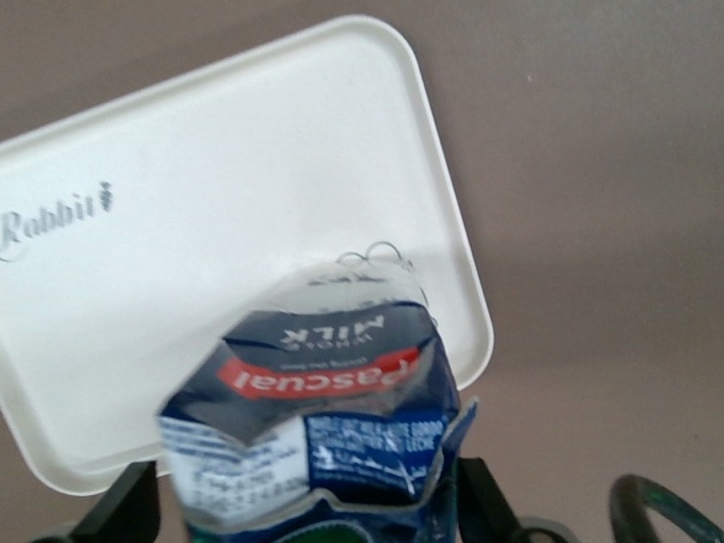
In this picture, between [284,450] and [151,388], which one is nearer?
[284,450]

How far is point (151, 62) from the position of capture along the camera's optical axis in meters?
0.28

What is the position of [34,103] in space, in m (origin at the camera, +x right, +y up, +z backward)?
(-0.186, 0.095, -0.284)

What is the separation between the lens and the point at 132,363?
12.00 inches

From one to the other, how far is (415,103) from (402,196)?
50mm

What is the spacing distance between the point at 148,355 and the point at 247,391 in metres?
0.20

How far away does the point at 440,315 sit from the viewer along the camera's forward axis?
300 mm

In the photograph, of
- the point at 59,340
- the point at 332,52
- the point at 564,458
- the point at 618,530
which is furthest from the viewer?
the point at 564,458

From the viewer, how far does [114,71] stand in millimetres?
282

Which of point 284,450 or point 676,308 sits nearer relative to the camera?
point 284,450

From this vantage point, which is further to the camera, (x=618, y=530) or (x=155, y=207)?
(x=155, y=207)

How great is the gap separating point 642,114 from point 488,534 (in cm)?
25.7

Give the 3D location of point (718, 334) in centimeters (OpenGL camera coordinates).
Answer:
(21.1, -3.7, -31.1)

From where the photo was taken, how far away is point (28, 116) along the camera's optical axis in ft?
0.94

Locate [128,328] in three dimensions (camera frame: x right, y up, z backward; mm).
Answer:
(-139, -34, -301)

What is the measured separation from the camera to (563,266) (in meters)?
0.30

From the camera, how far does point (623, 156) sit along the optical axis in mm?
292

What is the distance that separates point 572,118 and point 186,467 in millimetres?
268

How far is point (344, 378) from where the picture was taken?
0.14m

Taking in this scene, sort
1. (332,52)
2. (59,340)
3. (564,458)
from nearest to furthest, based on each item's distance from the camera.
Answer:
1. (332,52)
2. (59,340)
3. (564,458)

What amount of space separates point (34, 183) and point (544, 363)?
0.32 meters

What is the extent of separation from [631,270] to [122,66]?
1.022 feet

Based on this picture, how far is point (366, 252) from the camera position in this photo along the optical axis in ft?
0.96
